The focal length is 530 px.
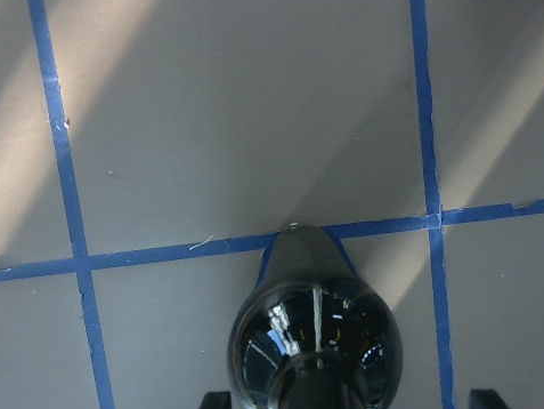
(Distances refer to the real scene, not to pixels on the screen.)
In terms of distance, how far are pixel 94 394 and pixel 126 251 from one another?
105 mm

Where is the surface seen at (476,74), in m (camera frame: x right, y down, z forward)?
(0.135, -0.086, 0.343)

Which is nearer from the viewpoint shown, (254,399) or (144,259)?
(254,399)

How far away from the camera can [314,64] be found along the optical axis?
34.6cm

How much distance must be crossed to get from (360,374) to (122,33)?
0.266 meters

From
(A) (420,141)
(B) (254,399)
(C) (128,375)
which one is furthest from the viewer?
(C) (128,375)

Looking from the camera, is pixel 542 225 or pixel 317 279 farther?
pixel 542 225

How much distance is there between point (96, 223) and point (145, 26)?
132 mm

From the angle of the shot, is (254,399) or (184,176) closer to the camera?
(254,399)

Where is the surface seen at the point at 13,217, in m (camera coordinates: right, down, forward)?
(-0.172, 0.009, 0.363)

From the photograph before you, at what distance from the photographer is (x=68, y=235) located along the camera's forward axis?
0.363 meters

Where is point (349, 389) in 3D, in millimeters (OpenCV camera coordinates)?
(25, 59, 165)

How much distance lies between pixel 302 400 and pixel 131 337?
0.240 meters

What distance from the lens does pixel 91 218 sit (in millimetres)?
361

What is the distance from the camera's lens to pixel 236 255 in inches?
14.21

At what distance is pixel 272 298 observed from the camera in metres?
0.206

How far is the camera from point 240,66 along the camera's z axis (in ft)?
1.142

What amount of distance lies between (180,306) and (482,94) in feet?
0.818

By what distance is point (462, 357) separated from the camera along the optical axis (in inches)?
14.30

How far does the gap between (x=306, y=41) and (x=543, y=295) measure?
239 mm

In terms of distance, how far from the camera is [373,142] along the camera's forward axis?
0.350 meters

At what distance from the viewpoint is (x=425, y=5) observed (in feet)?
1.115

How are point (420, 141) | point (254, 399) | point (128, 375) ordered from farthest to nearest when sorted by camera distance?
point (128, 375), point (420, 141), point (254, 399)
